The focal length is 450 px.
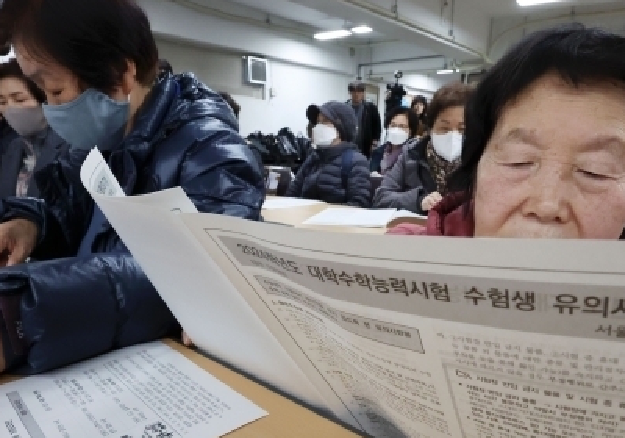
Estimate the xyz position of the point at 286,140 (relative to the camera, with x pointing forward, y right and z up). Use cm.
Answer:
(697, -37, 115)

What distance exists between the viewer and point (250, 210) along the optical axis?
0.76 m

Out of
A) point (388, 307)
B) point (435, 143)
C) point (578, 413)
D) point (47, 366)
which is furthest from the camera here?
point (435, 143)

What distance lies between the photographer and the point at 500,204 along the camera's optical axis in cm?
56

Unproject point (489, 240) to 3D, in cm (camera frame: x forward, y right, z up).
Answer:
(22, 9, -1)

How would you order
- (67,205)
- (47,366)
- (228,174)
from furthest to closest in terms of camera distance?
1. (67,205)
2. (228,174)
3. (47,366)

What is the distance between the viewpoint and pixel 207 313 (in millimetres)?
467

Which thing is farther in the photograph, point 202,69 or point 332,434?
point 202,69

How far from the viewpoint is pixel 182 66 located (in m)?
6.83

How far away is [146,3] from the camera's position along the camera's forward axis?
19.8 ft

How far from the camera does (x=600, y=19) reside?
710 centimetres

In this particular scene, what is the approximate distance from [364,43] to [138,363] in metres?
10.0

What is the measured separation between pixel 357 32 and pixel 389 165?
5561 millimetres

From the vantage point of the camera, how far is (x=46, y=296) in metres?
0.50

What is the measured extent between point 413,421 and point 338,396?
0.29ft

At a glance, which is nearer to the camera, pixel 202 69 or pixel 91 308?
pixel 91 308

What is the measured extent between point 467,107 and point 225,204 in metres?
0.42

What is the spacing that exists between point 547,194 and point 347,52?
9797 mm

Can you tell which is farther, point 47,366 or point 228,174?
point 228,174

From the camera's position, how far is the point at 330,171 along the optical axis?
9.32 ft

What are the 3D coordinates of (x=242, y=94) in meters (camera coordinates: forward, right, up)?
(7.84, -1.14, 2.02)

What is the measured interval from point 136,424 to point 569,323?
0.37m

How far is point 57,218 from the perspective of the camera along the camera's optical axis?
3.28 ft
